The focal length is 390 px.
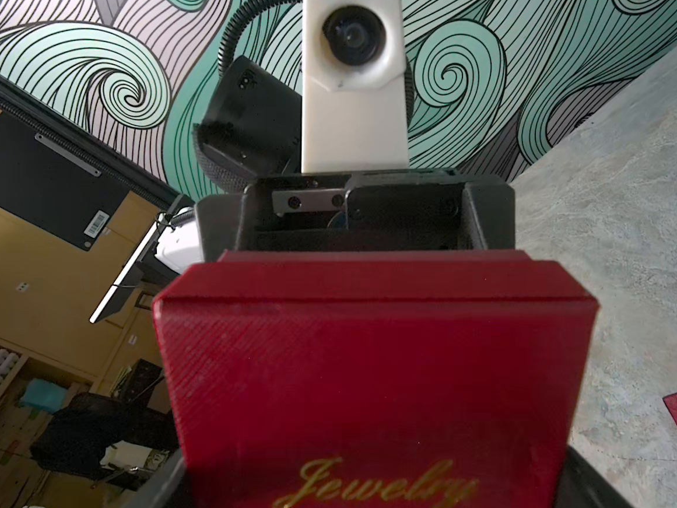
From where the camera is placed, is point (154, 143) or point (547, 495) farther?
point (154, 143)

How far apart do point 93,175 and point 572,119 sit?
882mm

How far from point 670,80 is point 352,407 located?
2.222 feet

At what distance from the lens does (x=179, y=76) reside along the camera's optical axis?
617mm

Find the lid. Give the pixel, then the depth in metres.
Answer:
(369, 432), 0.072 metres

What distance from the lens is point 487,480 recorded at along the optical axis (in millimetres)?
74

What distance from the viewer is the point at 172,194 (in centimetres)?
73.4

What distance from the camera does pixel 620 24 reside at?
1.827 feet

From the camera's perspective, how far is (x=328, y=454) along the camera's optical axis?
0.242 feet

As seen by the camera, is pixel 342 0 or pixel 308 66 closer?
pixel 342 0

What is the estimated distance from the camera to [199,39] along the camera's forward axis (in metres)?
0.587

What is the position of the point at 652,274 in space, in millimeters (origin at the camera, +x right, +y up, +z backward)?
(341, -21, -398)

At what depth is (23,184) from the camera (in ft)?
2.426

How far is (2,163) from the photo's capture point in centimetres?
72.2

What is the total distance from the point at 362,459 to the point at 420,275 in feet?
0.110

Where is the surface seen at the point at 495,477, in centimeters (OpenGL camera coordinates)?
(3.0, -4.0, -7.3)

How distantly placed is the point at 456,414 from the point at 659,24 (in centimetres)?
76.5

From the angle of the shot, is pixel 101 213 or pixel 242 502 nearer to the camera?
pixel 242 502
